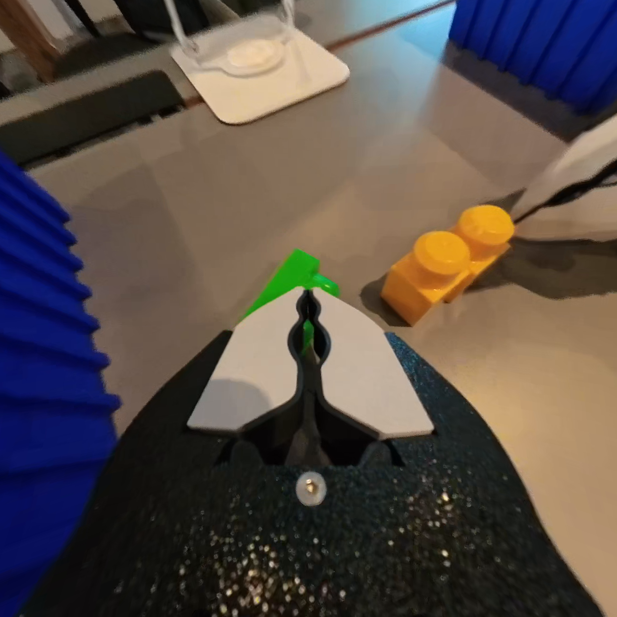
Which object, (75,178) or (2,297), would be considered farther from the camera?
(75,178)

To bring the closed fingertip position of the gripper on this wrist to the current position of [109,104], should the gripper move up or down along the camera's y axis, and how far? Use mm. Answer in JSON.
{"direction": "up", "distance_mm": 242}

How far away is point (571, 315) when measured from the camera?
17.0 cm

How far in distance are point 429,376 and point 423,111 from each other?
12.07 inches

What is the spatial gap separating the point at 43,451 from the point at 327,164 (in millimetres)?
273

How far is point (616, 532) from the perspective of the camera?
0.406 ft

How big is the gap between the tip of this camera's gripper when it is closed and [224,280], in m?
0.088

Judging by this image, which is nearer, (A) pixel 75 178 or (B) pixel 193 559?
(B) pixel 193 559

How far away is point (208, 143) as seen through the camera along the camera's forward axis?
10.74 inches

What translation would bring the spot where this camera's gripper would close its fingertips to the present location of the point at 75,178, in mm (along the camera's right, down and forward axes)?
(-239, -124, 120)

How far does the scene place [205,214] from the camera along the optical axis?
231mm

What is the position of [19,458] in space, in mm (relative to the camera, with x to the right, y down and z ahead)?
(-109, 57, 97)

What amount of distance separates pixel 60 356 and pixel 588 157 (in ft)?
1.024

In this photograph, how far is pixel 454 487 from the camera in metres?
0.053

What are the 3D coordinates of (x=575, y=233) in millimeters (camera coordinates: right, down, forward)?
(152, -43, 148)

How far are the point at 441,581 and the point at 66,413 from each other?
0.562 ft

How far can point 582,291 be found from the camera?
0.577 feet

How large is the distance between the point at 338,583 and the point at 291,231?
0.680 ft

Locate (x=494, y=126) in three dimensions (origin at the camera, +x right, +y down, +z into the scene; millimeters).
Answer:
(181, -177, 252)

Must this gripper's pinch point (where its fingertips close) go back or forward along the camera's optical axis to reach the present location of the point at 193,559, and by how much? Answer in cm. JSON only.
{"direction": "back", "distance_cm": 10.3}

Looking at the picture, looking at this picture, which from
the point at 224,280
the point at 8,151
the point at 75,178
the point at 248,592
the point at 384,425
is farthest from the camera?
the point at 8,151

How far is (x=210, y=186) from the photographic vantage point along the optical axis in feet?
0.806

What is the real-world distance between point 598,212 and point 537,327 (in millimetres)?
70

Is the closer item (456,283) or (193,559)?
(193,559)

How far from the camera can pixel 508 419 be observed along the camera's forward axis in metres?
0.147

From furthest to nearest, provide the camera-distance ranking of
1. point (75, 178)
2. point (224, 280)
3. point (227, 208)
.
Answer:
point (75, 178) > point (227, 208) > point (224, 280)

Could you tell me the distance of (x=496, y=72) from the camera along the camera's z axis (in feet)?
0.944
